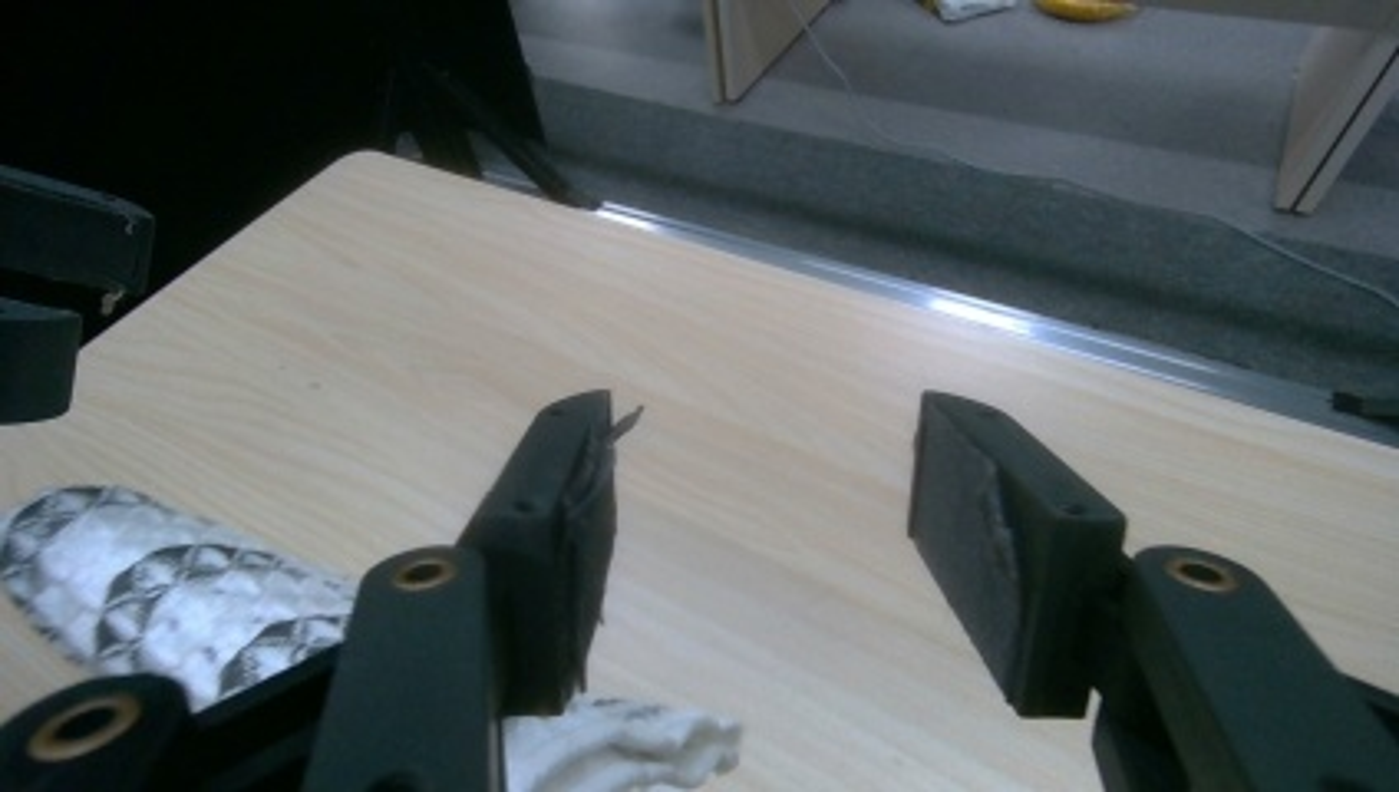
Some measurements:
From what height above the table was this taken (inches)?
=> approx. 12.2 inches
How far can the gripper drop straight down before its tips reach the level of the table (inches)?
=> approx. 8.6 inches
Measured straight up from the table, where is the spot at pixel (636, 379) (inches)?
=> approx. 0.0 inches
